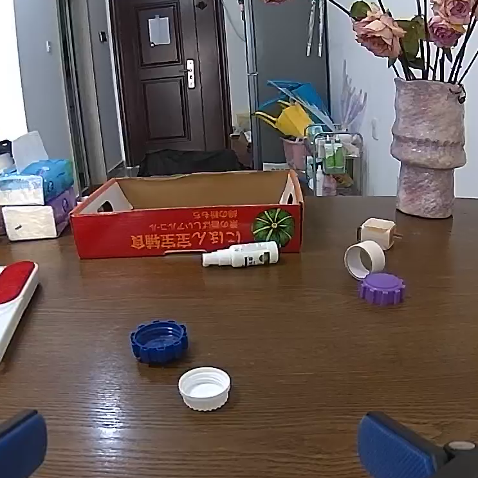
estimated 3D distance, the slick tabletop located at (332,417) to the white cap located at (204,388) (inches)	4.2
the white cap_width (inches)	1.8
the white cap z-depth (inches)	15.4
